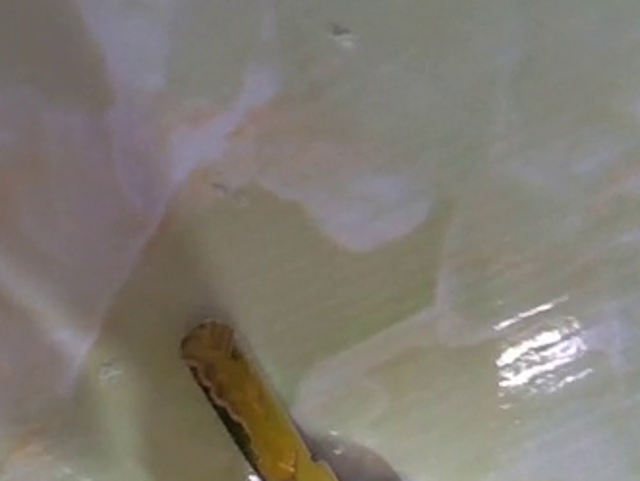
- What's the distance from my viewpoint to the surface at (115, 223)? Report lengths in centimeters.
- The camera is separated from the surface at (115, 223) by 8.4 centimeters.
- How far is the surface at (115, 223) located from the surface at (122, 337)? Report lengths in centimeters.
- The surface at (122, 337) lies at a distance from the surface at (115, 223) of about 1.4 centimeters.
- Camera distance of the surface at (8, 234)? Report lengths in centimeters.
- From the viewpoint of this photo, the surface at (8, 234) is 8.4 centimeters away.
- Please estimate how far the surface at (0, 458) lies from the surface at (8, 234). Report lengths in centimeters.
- The direct distance between the surface at (0, 458) and the surface at (8, 234) works out to 3.0 centimeters.
